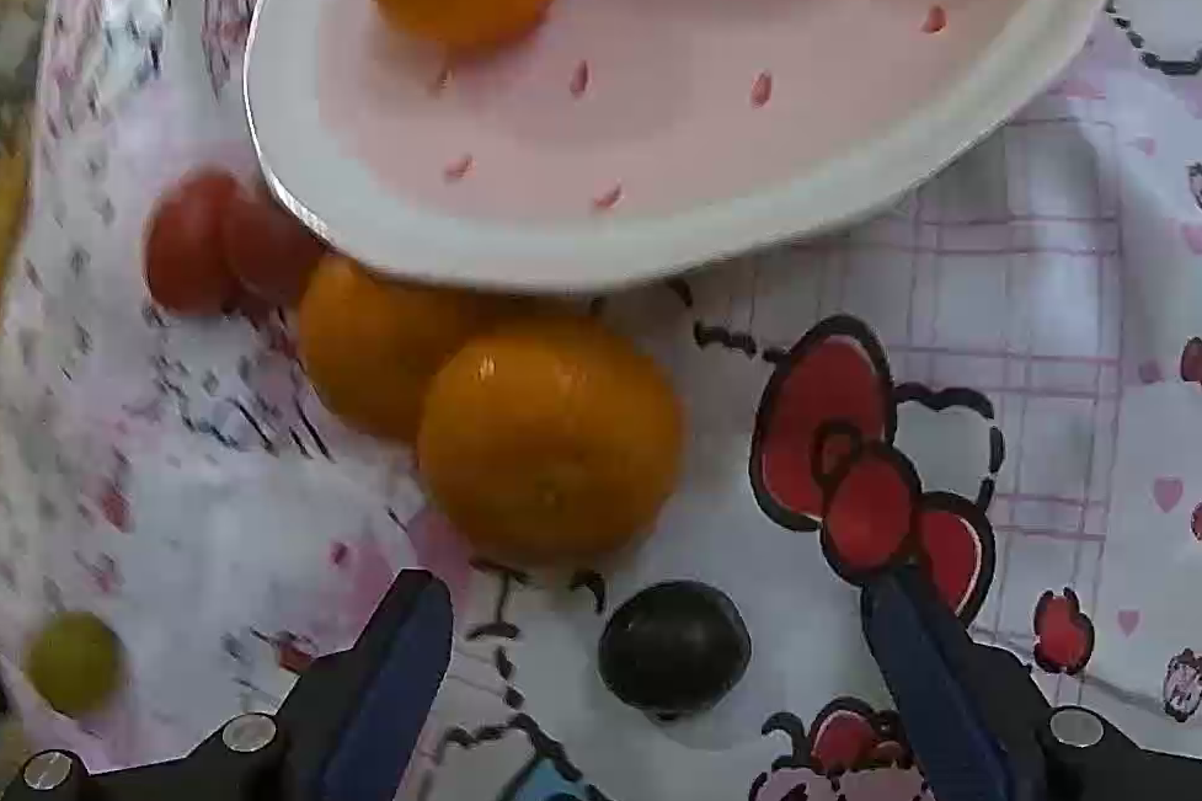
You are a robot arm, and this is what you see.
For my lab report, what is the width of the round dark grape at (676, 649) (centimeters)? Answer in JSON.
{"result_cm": 2.6}
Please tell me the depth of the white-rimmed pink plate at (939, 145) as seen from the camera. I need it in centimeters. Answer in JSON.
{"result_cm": 9.8}
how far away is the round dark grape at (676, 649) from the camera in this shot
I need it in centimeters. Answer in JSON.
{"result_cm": 12.0}
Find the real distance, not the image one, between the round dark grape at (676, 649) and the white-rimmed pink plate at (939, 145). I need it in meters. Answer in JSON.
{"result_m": 0.088}
